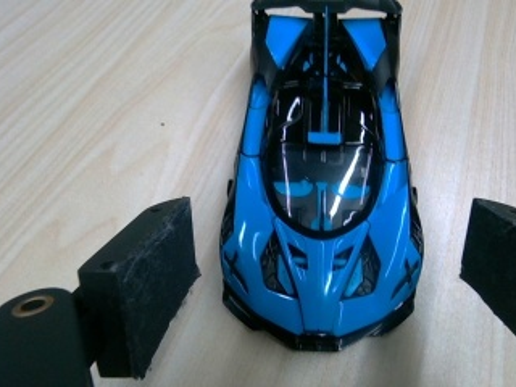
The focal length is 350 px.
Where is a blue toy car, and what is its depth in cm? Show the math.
Pixel: (320, 234)
Edges: (236, 174), (408, 174)
Size in pixels = 408 − 236 = 172 px
True size ≈ 6.1 cm
Distance = focal length × true size / size in pixels = 350 × 6.1 / 172 = 12.4 cm
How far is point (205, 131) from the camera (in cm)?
16.6
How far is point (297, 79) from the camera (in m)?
0.143
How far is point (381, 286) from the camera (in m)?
0.111
